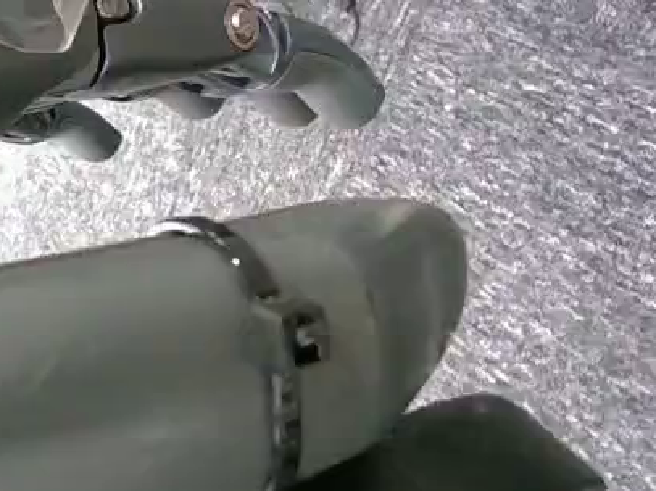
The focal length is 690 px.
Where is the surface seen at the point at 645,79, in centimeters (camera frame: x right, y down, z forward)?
(20.5, -10.8, 50.5)

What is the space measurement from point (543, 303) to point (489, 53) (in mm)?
195

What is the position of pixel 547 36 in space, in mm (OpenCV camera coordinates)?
(154, -151, 544)

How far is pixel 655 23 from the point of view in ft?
1.652

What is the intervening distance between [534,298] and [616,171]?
0.336 feet

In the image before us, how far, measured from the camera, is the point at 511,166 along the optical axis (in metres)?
0.552

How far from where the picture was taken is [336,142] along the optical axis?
64.8 cm

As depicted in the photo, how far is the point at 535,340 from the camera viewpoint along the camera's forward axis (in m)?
0.534

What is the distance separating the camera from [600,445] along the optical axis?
50.4cm

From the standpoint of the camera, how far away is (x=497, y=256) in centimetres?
55.3

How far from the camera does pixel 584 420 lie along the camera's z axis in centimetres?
51.2

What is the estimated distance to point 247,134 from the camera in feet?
2.333

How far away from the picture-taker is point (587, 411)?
0.510 metres

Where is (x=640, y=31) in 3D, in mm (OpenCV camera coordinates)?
(203, -141, 508)
